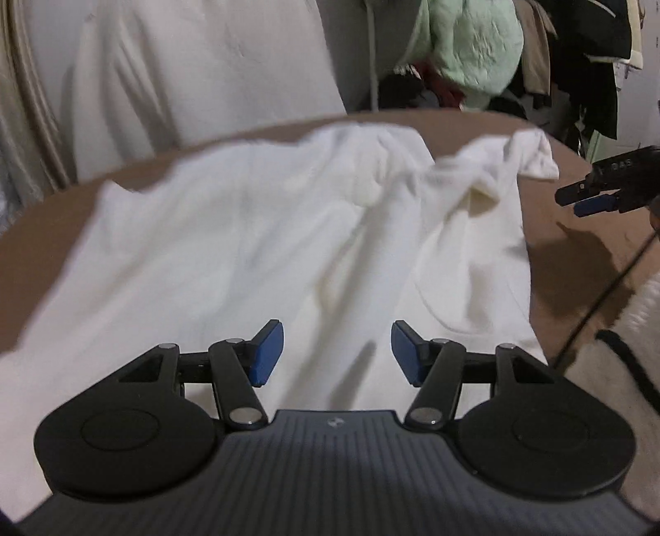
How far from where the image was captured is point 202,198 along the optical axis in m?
0.289

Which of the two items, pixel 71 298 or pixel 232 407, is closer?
pixel 232 407

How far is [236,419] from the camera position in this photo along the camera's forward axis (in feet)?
0.200

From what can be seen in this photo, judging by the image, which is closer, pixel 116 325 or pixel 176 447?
pixel 176 447

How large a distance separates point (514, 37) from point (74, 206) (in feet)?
4.181

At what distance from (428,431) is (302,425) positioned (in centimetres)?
2.7

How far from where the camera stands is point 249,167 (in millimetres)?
313

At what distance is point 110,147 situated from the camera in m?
0.612

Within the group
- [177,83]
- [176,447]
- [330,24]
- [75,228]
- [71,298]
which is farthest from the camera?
[330,24]

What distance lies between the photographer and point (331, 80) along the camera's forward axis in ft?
2.275

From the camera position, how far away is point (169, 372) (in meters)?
0.078

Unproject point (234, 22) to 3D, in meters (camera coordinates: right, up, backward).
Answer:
(-0.239, 0.580, -0.526)

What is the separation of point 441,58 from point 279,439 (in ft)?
3.436

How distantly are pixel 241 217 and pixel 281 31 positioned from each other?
1.983ft

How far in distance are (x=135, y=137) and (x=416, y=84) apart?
855mm

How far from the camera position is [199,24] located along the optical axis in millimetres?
490

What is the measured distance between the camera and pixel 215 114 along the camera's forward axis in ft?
1.981

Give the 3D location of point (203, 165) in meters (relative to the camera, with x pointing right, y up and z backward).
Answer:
(-0.142, 0.109, -0.296)

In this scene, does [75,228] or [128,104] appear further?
[128,104]

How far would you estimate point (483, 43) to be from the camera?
0.699m

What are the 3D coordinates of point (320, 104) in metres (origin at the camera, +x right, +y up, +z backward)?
(-0.039, 0.414, -0.704)

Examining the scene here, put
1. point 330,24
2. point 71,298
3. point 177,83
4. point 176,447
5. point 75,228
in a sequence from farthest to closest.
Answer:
point 330,24
point 177,83
point 75,228
point 71,298
point 176,447

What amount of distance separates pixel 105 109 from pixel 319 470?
88.5 cm
